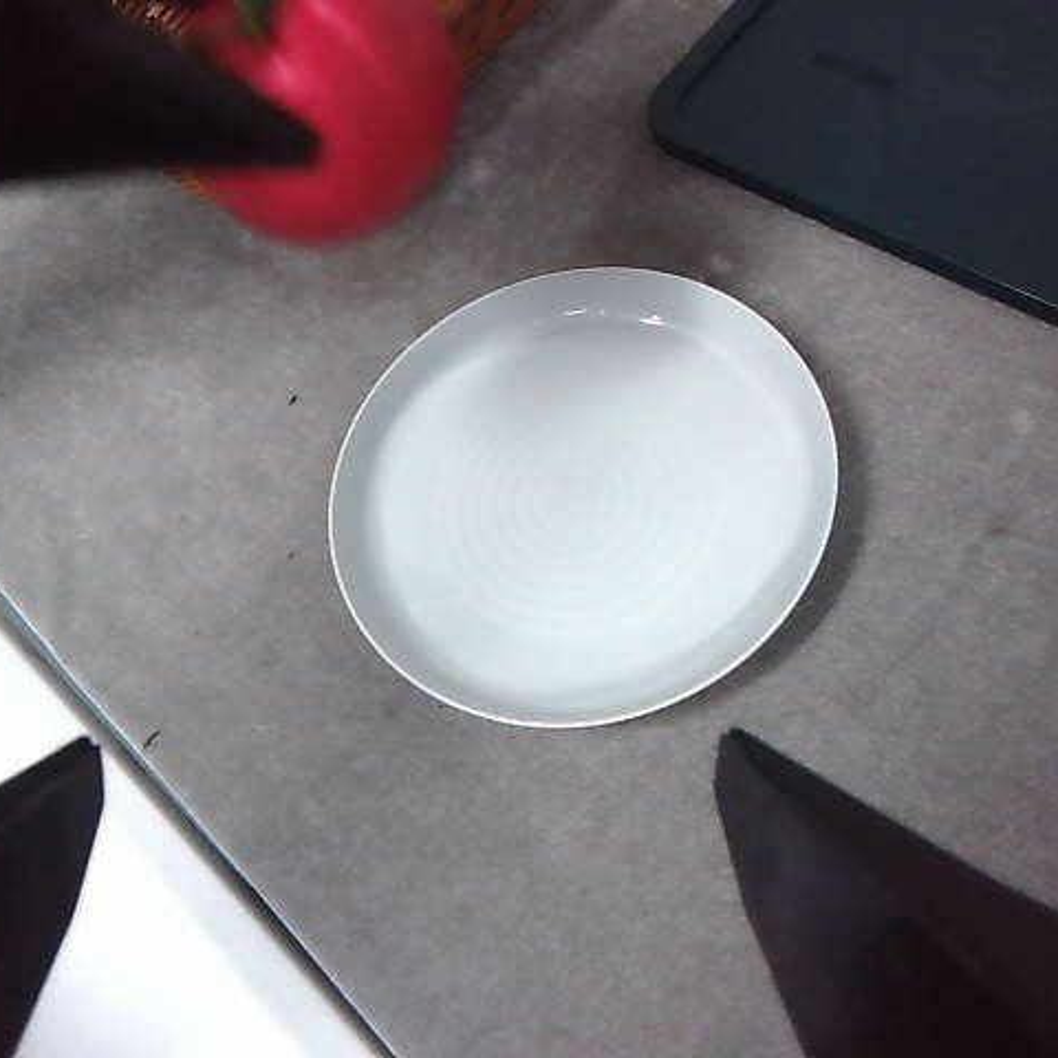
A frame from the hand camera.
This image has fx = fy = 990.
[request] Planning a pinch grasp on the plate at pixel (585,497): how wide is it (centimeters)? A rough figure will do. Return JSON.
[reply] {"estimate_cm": 19}
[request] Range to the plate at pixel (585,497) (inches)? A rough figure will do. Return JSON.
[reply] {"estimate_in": 15}
